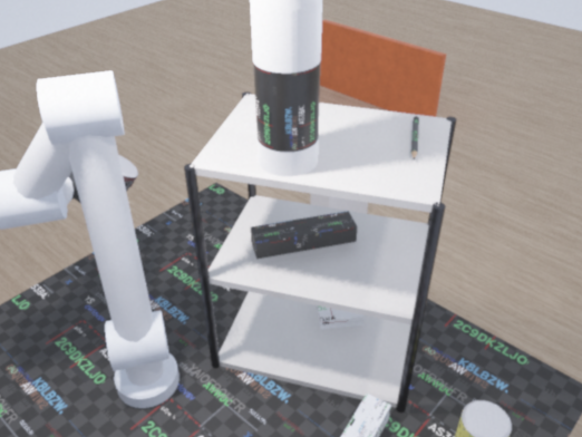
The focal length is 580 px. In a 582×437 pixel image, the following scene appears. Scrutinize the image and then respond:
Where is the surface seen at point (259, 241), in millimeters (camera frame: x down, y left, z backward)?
(39, 54, -991)

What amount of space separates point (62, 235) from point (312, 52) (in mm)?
2332

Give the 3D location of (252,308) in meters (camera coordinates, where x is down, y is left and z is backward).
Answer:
(0.189, 0.081, -1.217)

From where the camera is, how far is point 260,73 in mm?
740

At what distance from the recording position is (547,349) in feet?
7.213

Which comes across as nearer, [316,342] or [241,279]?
[241,279]

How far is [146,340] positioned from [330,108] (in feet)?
1.639

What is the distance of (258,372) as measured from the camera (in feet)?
3.589

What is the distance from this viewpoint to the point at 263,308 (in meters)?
1.217

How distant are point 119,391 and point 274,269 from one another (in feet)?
1.181

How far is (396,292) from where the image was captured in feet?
3.096

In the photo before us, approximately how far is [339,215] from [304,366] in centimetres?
29.6

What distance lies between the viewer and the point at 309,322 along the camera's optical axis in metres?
1.184

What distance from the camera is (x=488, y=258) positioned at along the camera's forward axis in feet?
8.566

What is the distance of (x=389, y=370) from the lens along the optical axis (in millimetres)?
1089

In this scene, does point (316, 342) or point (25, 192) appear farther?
point (316, 342)

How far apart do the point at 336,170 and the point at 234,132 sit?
0.625ft

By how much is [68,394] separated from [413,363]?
24.70 inches

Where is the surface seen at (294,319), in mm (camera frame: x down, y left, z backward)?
(208, -8, -1192)

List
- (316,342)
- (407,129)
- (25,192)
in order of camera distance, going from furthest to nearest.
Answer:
(316,342) > (407,129) > (25,192)

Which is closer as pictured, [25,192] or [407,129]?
[25,192]

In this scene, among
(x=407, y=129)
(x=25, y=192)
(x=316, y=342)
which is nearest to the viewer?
(x=25, y=192)

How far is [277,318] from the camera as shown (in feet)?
3.919
